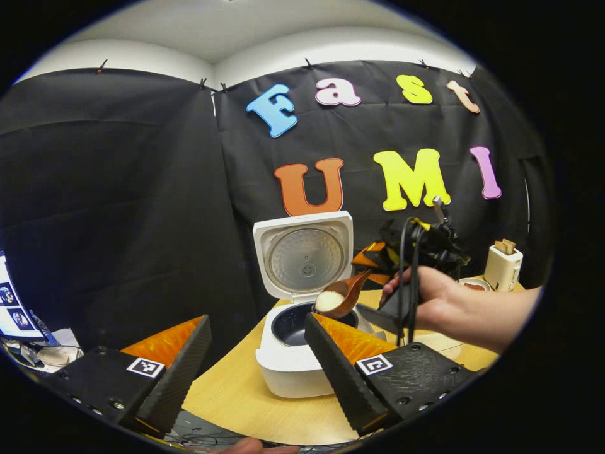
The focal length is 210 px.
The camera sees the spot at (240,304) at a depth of 897 mm.
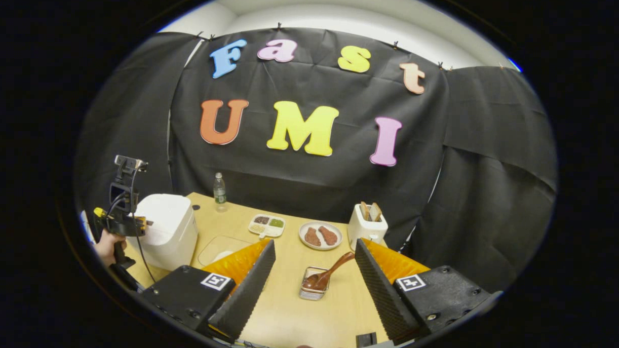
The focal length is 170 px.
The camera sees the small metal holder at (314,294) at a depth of 324 mm.
